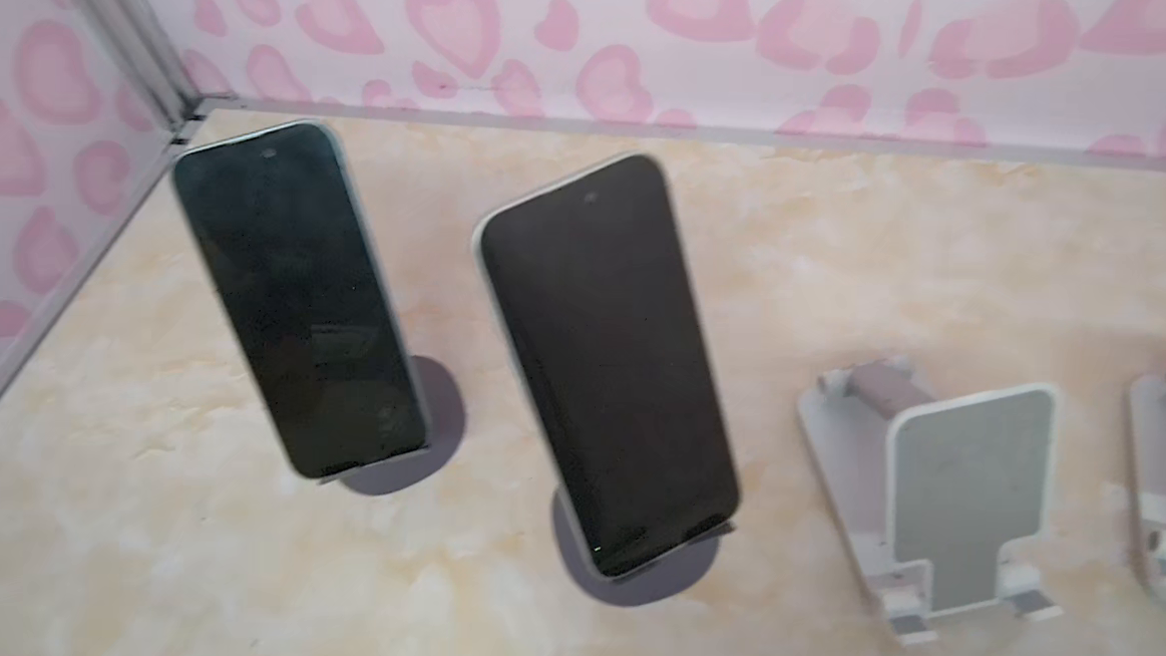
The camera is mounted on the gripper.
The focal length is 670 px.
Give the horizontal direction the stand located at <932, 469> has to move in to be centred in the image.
left
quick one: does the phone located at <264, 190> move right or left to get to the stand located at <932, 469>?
right
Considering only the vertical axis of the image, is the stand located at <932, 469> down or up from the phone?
down
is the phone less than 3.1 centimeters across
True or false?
false
